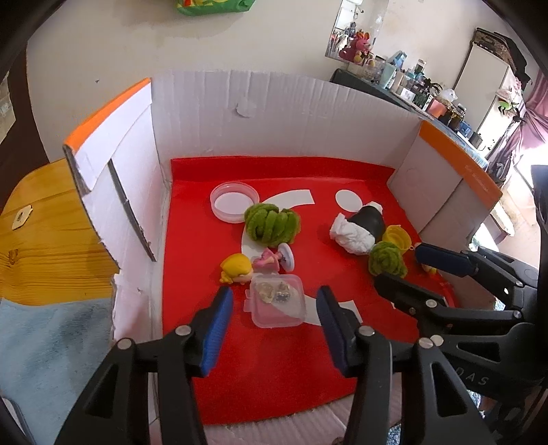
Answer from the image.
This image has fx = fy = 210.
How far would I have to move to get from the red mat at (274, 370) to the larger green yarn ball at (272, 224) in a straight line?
Close to 9.6 cm.
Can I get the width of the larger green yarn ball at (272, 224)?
Around 4.1 cm across.
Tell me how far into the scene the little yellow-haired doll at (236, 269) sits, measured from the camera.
I'd say 12.8 cm.
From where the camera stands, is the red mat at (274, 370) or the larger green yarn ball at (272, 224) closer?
The red mat is closer.
